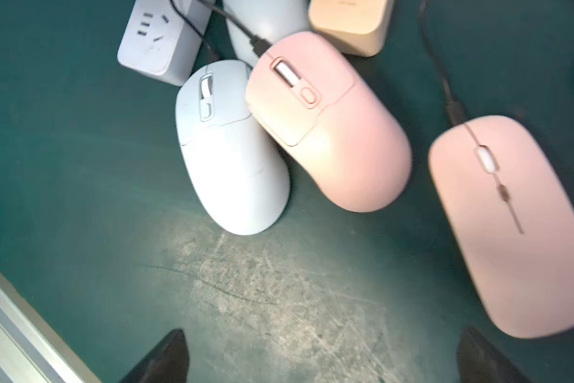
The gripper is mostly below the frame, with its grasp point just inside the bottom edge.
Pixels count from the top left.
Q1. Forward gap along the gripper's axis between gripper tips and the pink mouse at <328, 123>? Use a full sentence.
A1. In the pointing direction, the distance still to close between the jaws and the pink mouse at <328, 123> is 110 mm.

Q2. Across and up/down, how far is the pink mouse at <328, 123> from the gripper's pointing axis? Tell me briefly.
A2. Move 7 mm right and 32 mm up.

